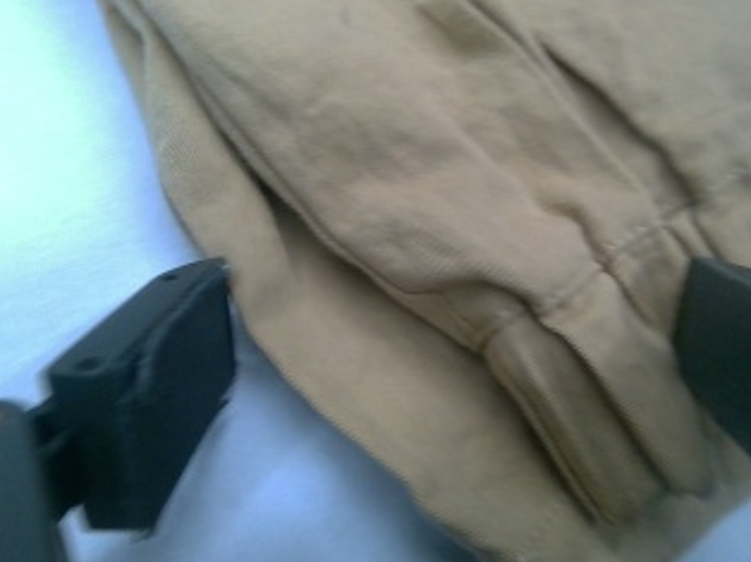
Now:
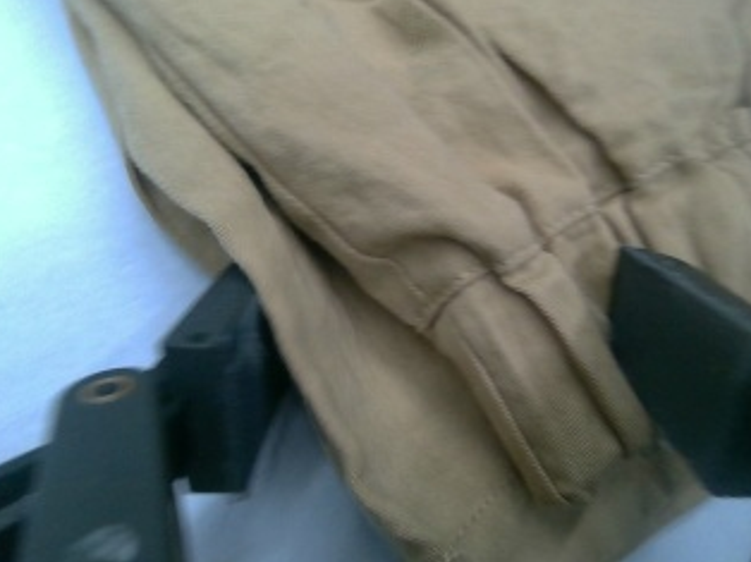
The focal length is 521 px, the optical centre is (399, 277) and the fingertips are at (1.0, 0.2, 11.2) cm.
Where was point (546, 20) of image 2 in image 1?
[606, 23]
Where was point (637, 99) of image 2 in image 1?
[703, 108]
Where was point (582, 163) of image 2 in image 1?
[646, 176]
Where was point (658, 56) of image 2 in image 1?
[722, 64]
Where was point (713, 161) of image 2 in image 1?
out of view
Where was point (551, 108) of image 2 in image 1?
[613, 117]
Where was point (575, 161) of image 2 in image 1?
[638, 174]
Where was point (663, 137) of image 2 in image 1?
[731, 149]
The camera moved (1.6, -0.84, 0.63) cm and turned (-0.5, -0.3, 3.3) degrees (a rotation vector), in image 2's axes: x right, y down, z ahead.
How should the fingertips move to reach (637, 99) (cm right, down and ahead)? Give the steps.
In image 1: (703, 108)
Lens distortion: small
Corrected for the turn = (703, 108) rotated by (0.5, 0.3, -3.3) degrees = (697, 85)
Disparity in x = 697 - 637 = 60 px
Pixels from centre = 697 - 399 = 298 px
Depth = (focal length · move right - pixels from centre · move ahead) / disparity = (521 · 1.6 - 298 · 0.63) / 60 = (833.6 - 187.74) / 60 = 645.86 / 60 = 10.8 cm
Right of the camera = (x - centre x) · depth / focal length = (637 - 399) · 10.8 / 521 = 4.9 cm
Down from the camera = (y - centre y) · depth / focal length = (99 - 277) · 10.8 / 521 = -3.7 cm
Offset = (right, down, depth) - fingertips = (4.9, -3.7, 10.8) - (1.0, 0.2, 11.2) = (3.9, -3.9, -0.4) cm
Between the fingers? no
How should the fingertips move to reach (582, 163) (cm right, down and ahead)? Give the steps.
In image 1: (646, 176)
Lens distortion: small
Corrected for the turn = (646, 176) rotated by (0.5, 0.3, -3.3) degrees = (643, 157)
Disparity in x = 643 - 582 = 61 px
Pixels from centre = 643 - 399 = 244 px
Depth = (focal length · move right - pixels from centre · move ahead) / disparity = (521 · 1.6 - 244 · 0.63) / 61 = (833.6 - 153.72) / 61 = 679.88 / 61 = 11.1 cm
Right of the camera = (x - centre x) · depth / focal length = (582 - 399) · 11.1 / 521 = 3.9 cm
Down from the camera = (y - centre y) · depth / focal length = (163 - 277) · 11.1 / 521 = -2.4 cm
Offset = (right, down, depth) - fingertips = (3.9, -2.4, 11.1) - (1.0, 0.2, 11.2) = (2.9, -2.6, -0.1) cm
Between the fingers? no
